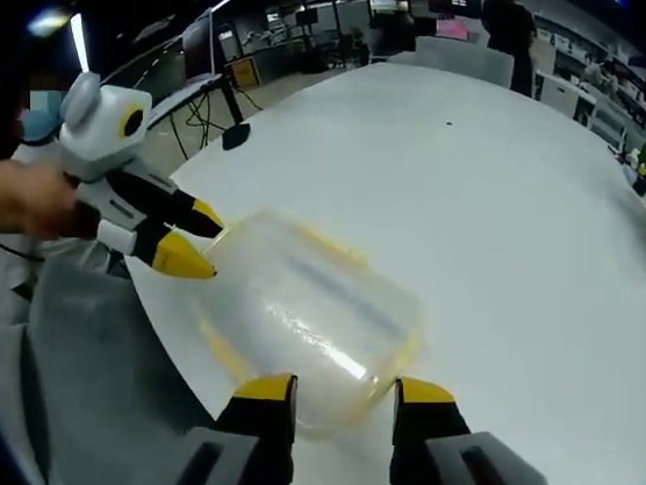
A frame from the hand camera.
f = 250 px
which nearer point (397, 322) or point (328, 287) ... point (397, 322)
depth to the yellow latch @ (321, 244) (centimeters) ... 26.4
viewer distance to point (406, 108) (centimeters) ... 47.4
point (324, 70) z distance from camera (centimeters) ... 369.5
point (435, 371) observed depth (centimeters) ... 16.5
